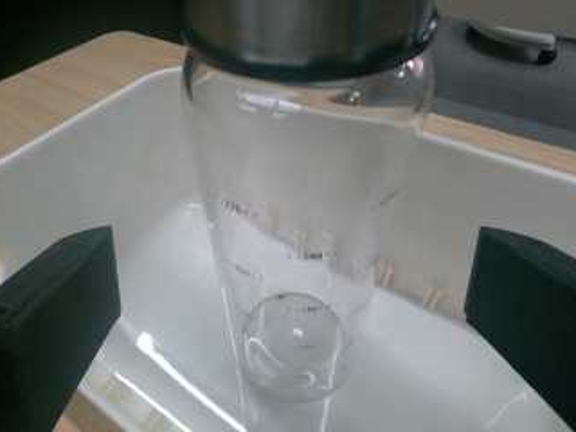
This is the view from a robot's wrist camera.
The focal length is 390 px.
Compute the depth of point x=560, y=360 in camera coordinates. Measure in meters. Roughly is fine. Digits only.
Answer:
0.07
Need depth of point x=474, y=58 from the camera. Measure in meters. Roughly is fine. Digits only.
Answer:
1.71
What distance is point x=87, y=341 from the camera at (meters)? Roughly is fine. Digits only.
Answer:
0.07
